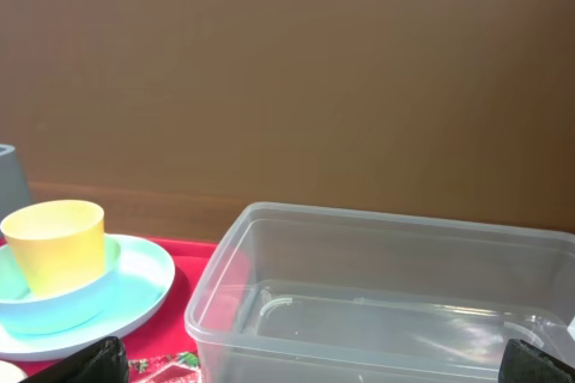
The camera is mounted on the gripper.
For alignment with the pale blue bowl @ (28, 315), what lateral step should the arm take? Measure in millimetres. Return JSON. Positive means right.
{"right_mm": -224}

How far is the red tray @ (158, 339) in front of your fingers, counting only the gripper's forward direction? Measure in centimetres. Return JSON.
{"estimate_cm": 18.8}

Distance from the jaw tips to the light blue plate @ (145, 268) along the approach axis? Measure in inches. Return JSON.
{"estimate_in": 11.1}

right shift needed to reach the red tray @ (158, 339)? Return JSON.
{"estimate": false}

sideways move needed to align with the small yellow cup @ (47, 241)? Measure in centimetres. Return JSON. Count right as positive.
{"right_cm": -21.6}

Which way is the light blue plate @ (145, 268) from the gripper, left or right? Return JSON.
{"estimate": "left"}

